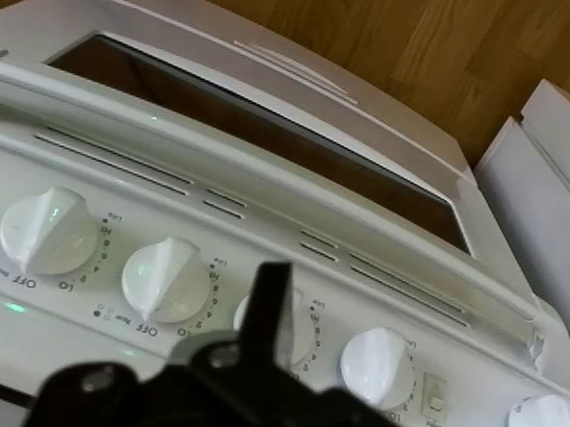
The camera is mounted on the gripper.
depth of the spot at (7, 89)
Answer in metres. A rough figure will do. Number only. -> 0.47
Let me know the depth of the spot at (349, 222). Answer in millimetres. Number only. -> 561
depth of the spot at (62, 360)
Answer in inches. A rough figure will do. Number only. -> 15
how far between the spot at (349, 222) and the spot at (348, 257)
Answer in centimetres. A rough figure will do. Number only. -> 3
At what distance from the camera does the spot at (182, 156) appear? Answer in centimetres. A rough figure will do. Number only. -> 52
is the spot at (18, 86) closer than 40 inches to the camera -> yes
